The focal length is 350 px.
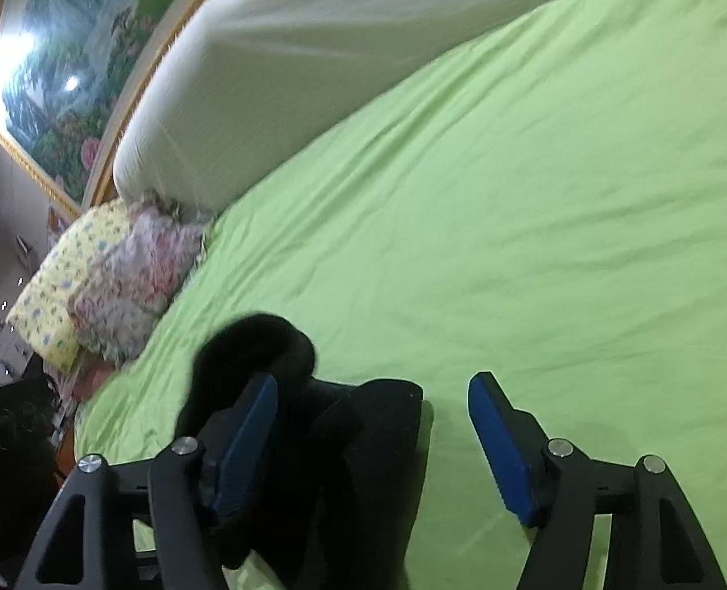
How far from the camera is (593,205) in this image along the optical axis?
170 mm

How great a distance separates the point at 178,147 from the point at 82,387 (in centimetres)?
68.2

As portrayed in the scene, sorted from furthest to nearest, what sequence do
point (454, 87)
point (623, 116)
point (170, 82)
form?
point (170, 82), point (454, 87), point (623, 116)

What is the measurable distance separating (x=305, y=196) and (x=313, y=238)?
4.31 inches

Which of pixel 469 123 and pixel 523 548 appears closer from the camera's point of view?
pixel 523 548

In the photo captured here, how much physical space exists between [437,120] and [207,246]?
59.8cm

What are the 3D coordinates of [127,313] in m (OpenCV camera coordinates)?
(-0.574, 0.048, 0.712)

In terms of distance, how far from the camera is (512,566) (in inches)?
3.92

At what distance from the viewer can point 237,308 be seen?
0.471 m

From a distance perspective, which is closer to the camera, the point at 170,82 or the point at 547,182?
the point at 547,182

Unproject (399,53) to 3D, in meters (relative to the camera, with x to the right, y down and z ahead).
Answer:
(0.052, -0.367, 0.438)

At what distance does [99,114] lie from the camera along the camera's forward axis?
81.7 cm

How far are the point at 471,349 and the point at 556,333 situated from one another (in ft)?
0.161

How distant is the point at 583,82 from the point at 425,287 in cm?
24.3

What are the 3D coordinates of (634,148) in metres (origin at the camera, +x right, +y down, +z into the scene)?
(0.176, -0.094, 0.161)

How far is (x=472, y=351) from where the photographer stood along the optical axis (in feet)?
0.599

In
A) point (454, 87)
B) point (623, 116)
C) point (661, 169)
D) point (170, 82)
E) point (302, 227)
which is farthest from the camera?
point (170, 82)

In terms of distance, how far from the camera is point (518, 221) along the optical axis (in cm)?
20.9

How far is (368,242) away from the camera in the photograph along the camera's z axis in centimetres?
34.1

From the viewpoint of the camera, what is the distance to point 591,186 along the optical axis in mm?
177

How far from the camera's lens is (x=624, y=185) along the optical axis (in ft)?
0.519

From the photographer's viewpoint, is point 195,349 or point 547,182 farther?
point 195,349

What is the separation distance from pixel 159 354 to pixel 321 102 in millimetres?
558
